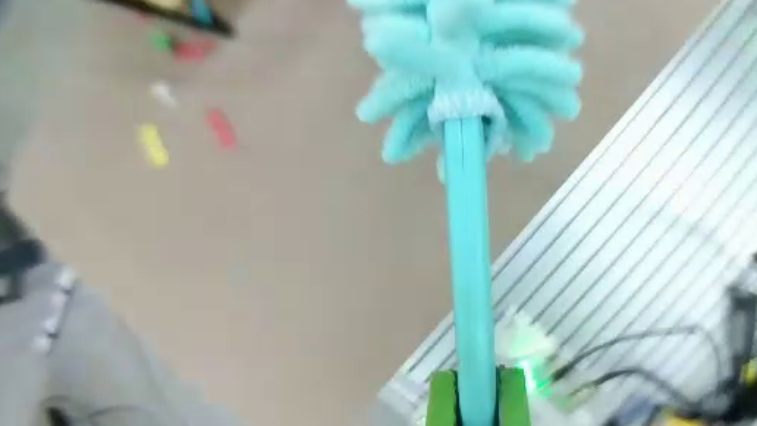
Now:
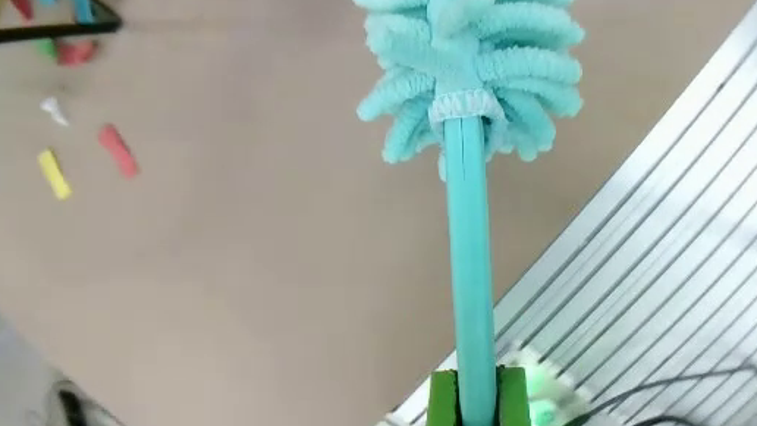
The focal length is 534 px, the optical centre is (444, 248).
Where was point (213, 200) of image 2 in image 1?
[300, 169]
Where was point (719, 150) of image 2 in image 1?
[665, 156]
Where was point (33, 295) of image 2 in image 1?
[110, 253]
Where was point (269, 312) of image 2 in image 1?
[334, 258]
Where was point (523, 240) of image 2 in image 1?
[527, 202]
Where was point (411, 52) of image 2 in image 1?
moved
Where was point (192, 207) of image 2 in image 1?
[282, 175]
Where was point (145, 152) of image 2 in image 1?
[247, 131]
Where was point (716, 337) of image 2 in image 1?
[671, 305]
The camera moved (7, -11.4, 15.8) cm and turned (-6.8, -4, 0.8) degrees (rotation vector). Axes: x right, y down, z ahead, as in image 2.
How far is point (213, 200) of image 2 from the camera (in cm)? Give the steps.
Same point in image 1: (300, 169)
Lens distortion: too large to triangulate
Depth: about 41.3 cm
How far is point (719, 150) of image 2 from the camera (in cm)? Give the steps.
Same point in image 1: (665, 156)
Lens distortion: too large to triangulate
Depth: about 50.6 cm
